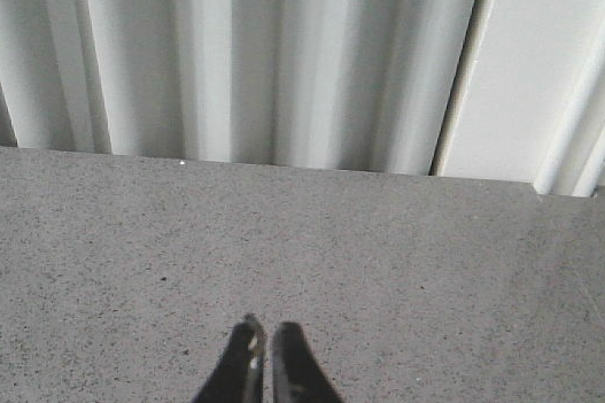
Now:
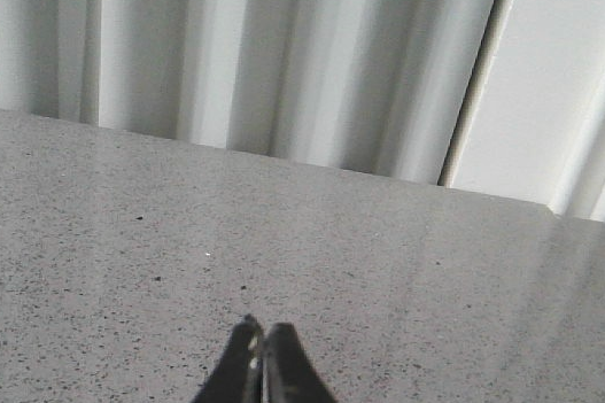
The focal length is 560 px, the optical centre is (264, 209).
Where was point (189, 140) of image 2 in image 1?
[197, 158]
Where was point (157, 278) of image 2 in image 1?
[188, 350]
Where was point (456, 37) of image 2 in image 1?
[436, 45]
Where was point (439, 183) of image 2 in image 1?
[430, 173]
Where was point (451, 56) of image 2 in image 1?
[433, 62]
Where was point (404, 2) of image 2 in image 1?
[384, 12]
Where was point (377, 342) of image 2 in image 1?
[368, 392]
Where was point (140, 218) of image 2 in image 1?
[165, 278]
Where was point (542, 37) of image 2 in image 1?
[520, 39]
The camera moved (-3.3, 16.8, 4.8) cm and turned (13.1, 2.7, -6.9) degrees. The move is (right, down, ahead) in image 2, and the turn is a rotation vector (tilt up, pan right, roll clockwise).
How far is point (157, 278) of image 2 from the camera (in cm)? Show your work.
Same point in image 1: (188, 350)
Lens distortion: small
Corrected for the turn = (188, 350) rotated by (-13.1, -2.7, 6.9) degrees = (127, 486)
Disparity in y = 486 - 278 = 208 px
Pixels from centre = 486 - 209 = 277 px
Depth = (focal length * move down - pixels from centre * move ahead) / disparity = (560 * 16.8 - 277 * 4.8) / 208 = (9408 - 1329.6) / 208 = 8078.4 / 208 = 38.8 cm
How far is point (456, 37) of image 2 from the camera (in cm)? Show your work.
Same point in image 1: (436, 45)
Lens distortion: small
Corrected for the turn = (436, 45) rotated by (-13.1, -2.7, 6.9) degrees = (412, 197)
Disparity in y = 197 - 37 = 160 px
Pixels from centre = 197 - 209 = -12 px
Depth = (focal length * move down - pixels from centre * move ahead) / disparity = (560 * 16.8 - (-12) * 4.8) / 160 = (9408 - (-57.6)) / 160 = 9465.6 / 160 = 59.2 cm
